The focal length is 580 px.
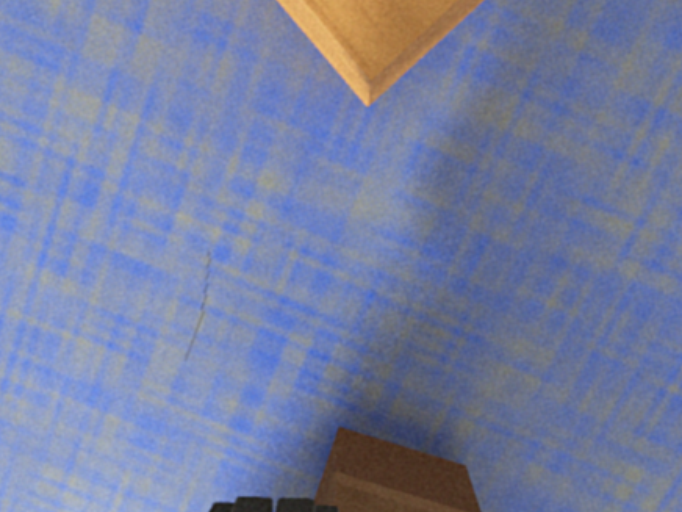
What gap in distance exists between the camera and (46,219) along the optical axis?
0.409ft

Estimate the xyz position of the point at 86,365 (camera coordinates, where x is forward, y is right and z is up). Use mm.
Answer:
(130, -59, -25)

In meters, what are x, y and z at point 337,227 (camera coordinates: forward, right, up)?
(0.123, -0.001, 0.006)

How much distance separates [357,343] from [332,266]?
0.018m

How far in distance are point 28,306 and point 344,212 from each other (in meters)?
0.075

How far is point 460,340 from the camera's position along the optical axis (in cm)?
12.6

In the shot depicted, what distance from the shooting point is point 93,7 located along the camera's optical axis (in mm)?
117

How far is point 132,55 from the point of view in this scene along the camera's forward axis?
0.118 metres

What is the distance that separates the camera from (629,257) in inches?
4.79

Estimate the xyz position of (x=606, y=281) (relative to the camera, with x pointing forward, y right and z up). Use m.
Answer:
(0.123, 0.056, -0.005)

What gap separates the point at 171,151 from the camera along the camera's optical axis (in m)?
0.121

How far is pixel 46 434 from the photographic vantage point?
134 mm

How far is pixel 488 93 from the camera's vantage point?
11.7 centimetres

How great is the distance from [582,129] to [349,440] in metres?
0.080

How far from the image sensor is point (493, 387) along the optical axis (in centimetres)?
12.8
